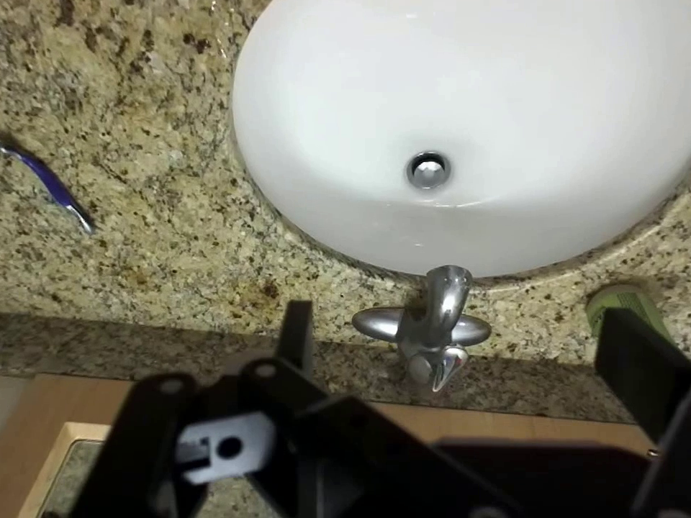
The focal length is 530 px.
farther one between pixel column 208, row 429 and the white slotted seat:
not visible
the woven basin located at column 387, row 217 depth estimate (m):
can't see any woven basin
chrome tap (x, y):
column 435, row 316
